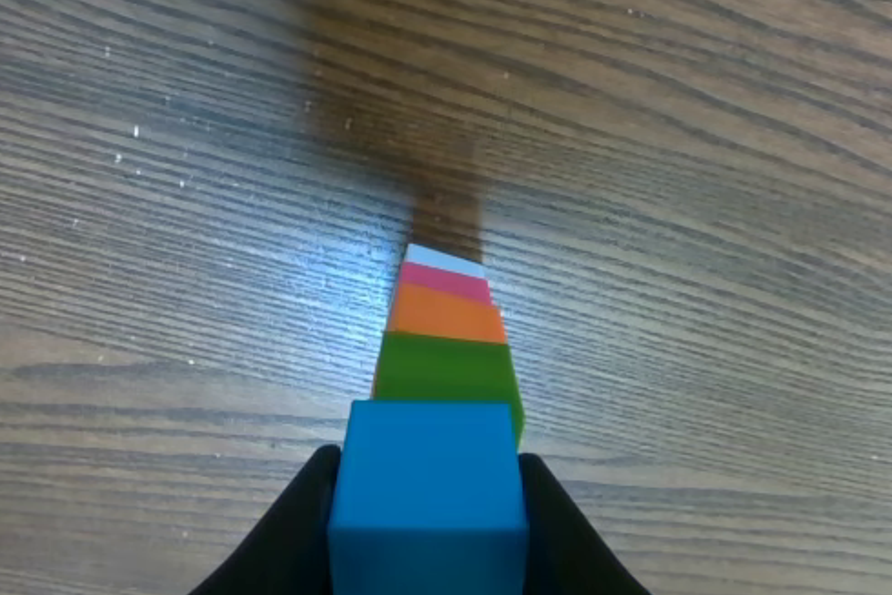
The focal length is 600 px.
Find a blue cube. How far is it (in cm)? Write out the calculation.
Location: (430, 528)
Opposite edges: (332, 511), (523, 511)
Size in the image = 523 - 332 = 191 px
Real size ≈ 2.5 cm
Depth = focal length · real size / size in the image = 600 · 2.5 / 191 = 7.9 cm
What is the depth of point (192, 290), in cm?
20.3
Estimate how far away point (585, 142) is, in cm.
18.3
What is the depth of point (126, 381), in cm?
21.7
